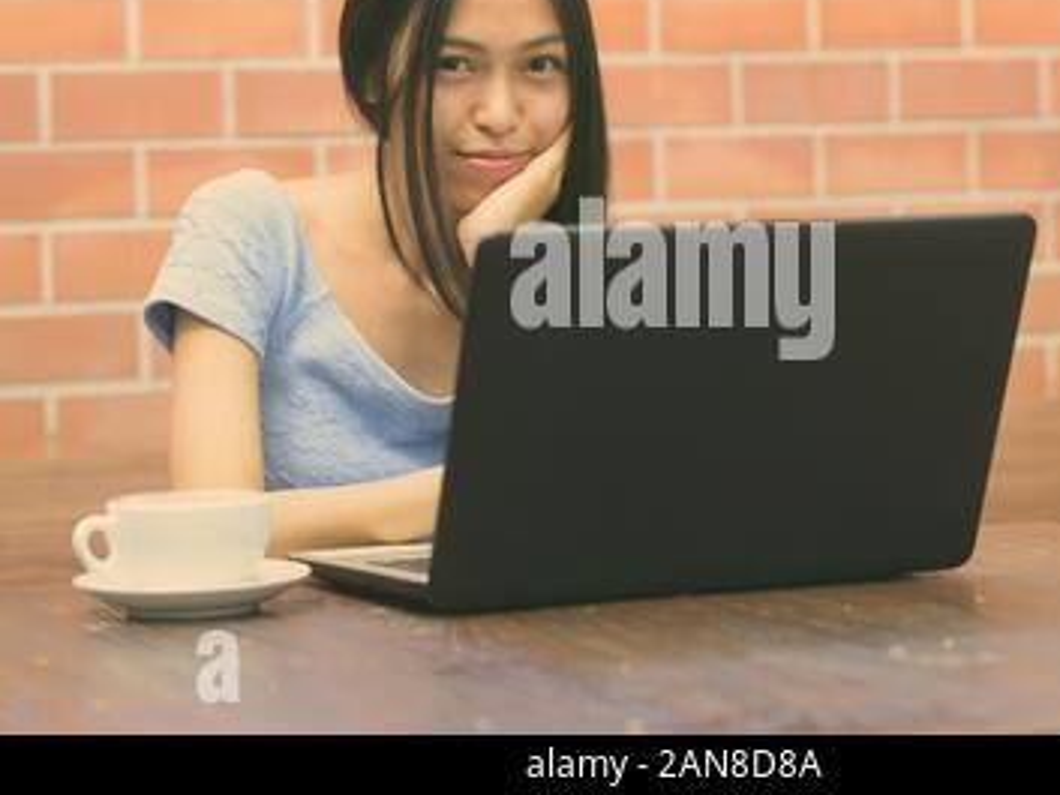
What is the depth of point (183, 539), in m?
2.554
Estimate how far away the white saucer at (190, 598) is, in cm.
255.1
